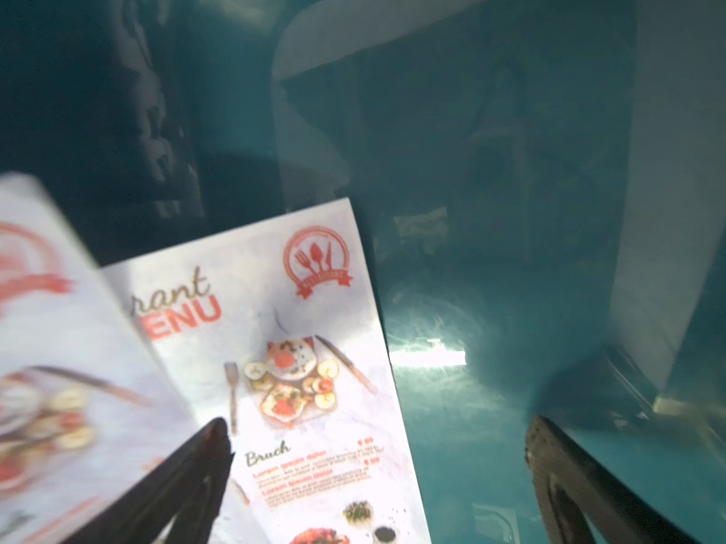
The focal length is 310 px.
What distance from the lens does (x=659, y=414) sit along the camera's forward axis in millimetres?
87

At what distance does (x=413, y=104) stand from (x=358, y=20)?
0.024 m

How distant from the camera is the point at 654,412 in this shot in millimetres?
88

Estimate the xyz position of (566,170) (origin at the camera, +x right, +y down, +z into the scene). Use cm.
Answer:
(5.3, -2.5, 7.6)

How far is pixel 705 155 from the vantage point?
0.216ft

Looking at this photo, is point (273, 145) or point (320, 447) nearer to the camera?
point (273, 145)

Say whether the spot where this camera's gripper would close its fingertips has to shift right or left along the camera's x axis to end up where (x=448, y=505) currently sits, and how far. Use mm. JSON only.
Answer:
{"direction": "right", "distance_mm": 30}

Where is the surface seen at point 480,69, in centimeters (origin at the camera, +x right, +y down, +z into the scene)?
(3.0, -4.8, 7.4)

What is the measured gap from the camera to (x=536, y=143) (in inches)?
3.00

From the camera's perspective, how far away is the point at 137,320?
100mm

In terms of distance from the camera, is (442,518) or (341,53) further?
(442,518)

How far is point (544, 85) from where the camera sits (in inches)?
2.83

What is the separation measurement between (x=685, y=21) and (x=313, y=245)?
0.331ft

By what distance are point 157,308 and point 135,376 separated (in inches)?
0.89

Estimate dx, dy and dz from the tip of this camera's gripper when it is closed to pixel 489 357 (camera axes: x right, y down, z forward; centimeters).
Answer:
(3.6, -2.2, 0.2)

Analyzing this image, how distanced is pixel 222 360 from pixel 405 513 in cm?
9.3

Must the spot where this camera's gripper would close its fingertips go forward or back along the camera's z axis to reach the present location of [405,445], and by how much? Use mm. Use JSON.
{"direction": "forward", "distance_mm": 18}

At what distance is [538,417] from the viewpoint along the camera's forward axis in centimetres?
9.0

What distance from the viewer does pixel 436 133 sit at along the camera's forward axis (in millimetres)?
81

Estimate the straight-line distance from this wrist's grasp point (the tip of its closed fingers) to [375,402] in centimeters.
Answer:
1.5

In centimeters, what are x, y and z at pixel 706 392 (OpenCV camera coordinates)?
(9.6, 3.1, 8.1)

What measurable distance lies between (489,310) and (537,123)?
5.0 centimetres

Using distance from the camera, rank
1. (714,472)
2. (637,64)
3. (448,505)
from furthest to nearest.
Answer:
(448,505) → (714,472) → (637,64)

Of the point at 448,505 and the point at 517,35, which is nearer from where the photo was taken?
the point at 517,35

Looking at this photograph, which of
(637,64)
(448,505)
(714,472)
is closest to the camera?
(637,64)

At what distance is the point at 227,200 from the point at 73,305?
0.174ft

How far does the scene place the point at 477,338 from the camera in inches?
3.85
